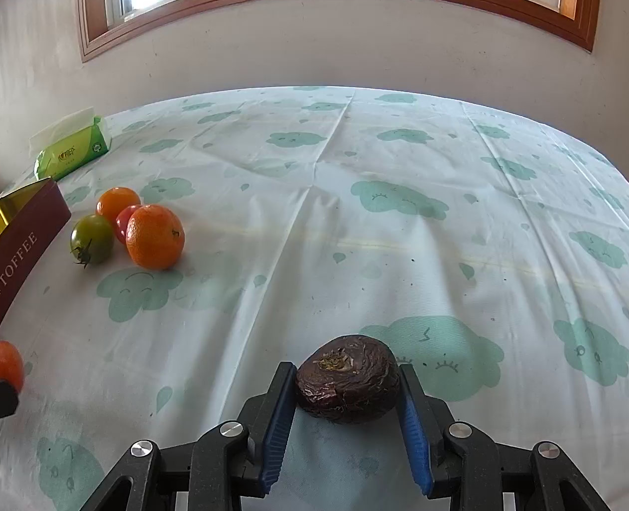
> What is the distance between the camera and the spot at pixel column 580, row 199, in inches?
9.2 in.
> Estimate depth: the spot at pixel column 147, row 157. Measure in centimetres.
32.4 cm.
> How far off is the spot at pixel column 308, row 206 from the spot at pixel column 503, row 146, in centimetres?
27.4 cm.
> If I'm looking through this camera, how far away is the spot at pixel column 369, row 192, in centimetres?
22.4 cm.
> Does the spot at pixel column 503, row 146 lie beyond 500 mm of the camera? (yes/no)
No.
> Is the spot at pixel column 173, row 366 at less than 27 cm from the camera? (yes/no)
Yes.
